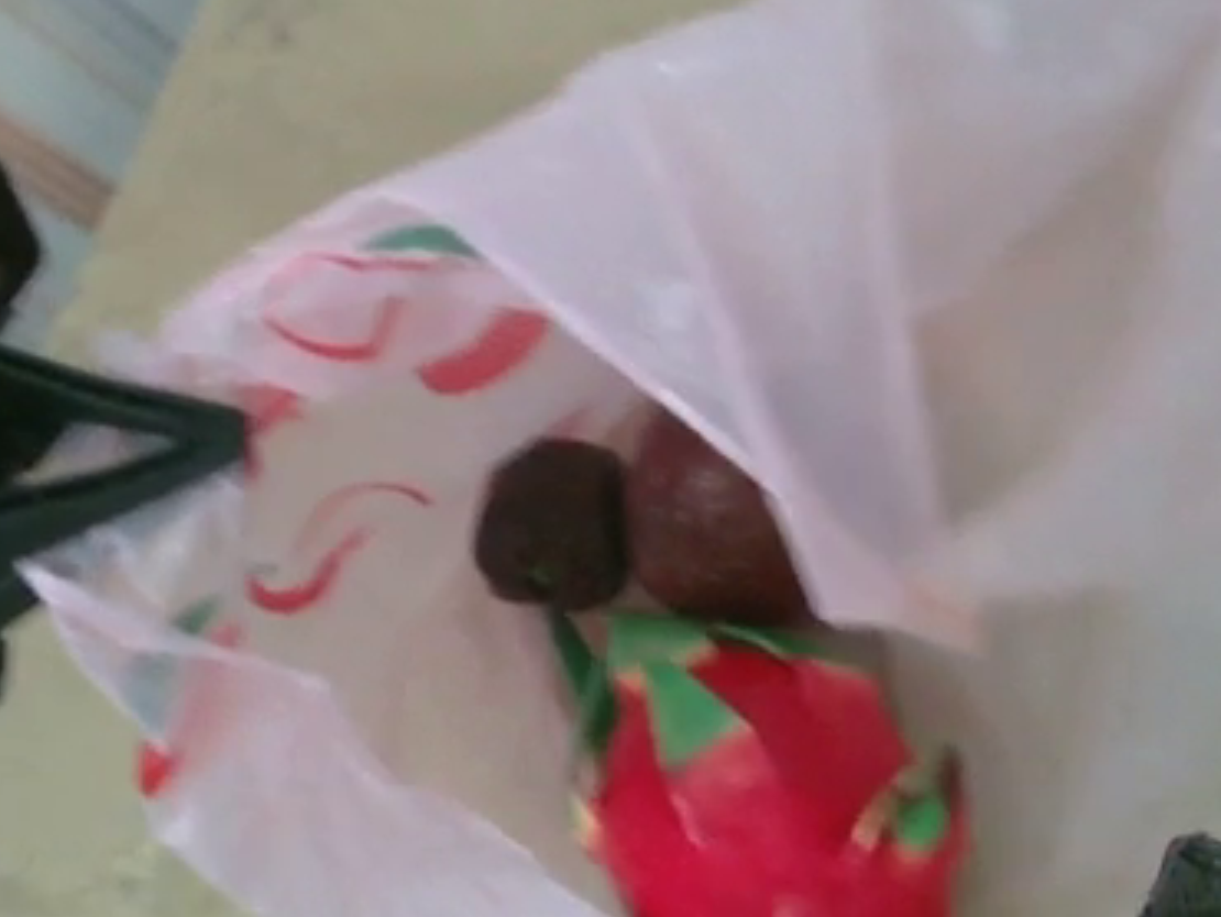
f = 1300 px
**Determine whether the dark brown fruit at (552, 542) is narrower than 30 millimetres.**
nope

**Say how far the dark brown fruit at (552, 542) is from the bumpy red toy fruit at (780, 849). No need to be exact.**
roughly 139 millimetres

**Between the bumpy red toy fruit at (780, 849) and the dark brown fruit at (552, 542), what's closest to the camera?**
the bumpy red toy fruit

